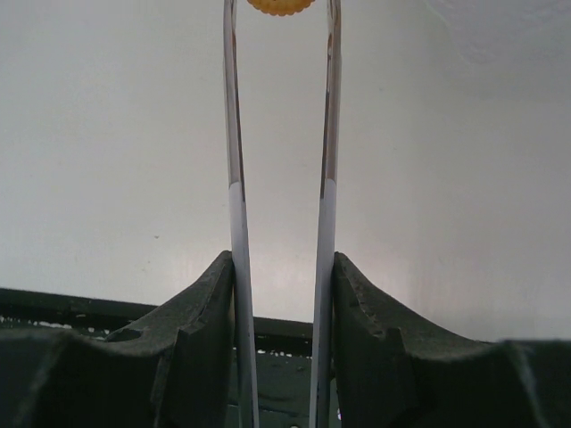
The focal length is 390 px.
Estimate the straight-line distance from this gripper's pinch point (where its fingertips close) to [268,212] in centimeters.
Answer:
18.1

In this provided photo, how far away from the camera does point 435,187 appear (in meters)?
0.294

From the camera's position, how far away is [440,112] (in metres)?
0.283

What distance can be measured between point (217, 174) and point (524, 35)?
0.251 meters

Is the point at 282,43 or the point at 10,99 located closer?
the point at 282,43

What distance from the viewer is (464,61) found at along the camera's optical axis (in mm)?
272

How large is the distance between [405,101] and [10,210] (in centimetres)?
39.2

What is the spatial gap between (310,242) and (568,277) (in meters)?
0.199

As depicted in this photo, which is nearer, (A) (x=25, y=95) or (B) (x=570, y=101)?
(B) (x=570, y=101)

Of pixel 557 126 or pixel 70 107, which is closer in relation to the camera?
pixel 557 126

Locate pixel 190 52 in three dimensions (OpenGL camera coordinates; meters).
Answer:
(-0.078, 0.133, -0.316)

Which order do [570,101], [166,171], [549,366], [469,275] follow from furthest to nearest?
1. [166,171]
2. [469,275]
3. [570,101]
4. [549,366]

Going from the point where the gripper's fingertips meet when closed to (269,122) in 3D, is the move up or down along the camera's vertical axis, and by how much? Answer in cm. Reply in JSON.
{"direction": "up", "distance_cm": 9.1}

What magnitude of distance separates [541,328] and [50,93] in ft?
1.532

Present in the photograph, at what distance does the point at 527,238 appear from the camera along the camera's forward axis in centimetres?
28.7

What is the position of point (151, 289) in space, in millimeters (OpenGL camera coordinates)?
(-129, -73, -371)

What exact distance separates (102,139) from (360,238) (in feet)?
0.813

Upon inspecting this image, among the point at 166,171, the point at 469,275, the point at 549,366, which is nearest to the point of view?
the point at 549,366

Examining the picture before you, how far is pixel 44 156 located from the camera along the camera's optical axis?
14.49 inches

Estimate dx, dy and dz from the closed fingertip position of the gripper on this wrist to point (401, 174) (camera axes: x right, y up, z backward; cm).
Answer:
(9.0, 4.8, -14.8)

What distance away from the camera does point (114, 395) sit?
44mm

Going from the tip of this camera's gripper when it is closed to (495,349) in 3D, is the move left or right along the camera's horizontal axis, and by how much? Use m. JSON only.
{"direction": "right", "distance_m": 0.021}

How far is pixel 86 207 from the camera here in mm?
368

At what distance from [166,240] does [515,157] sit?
296 millimetres

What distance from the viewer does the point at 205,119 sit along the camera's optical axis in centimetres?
32.5

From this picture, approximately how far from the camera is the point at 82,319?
1.295 feet

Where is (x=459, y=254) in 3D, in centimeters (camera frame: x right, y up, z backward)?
(13.7, -3.2, -30.1)
